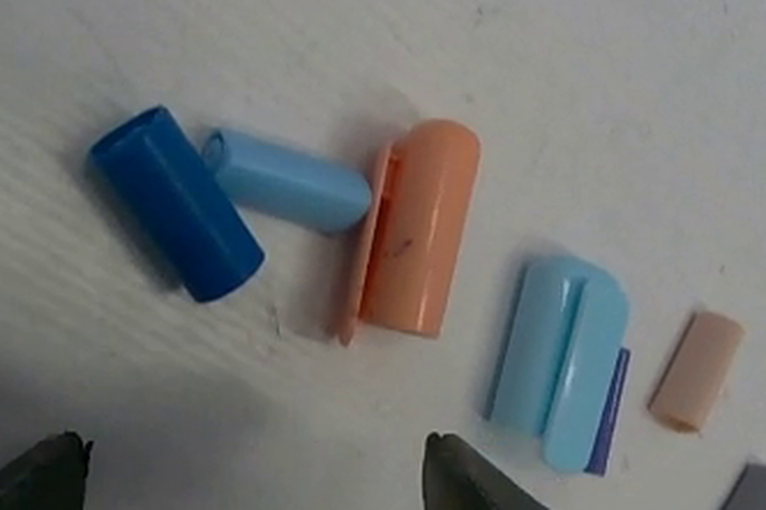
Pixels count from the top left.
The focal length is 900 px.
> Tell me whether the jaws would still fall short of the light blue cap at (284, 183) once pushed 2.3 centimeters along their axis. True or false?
True
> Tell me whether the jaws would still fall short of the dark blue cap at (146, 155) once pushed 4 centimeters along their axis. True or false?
False
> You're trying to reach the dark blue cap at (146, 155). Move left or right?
left
